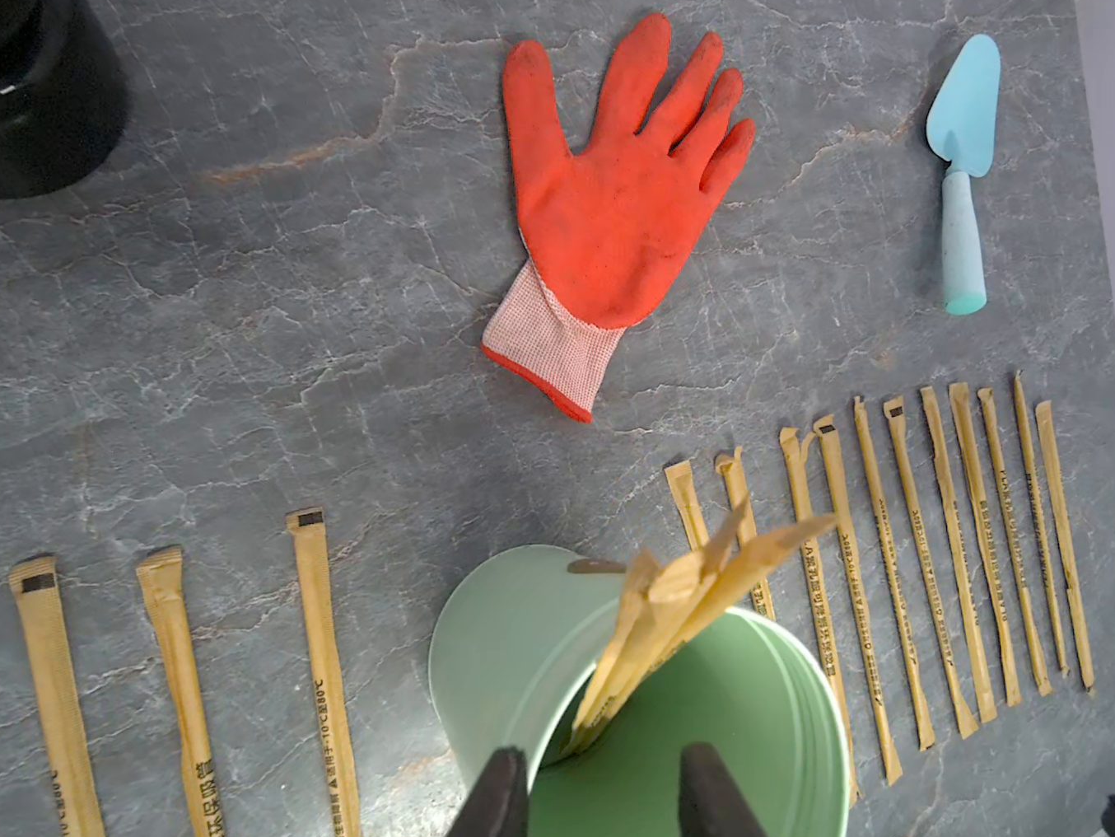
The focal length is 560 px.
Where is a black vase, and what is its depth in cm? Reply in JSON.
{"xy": [6, 128], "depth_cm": 18.4}
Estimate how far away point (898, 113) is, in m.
0.41
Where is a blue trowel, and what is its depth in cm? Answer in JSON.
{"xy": [961, 122], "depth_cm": 41.9}
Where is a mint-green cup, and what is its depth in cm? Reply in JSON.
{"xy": [742, 694], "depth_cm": 20.7}
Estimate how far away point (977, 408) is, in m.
0.43
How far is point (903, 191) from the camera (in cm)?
40.8
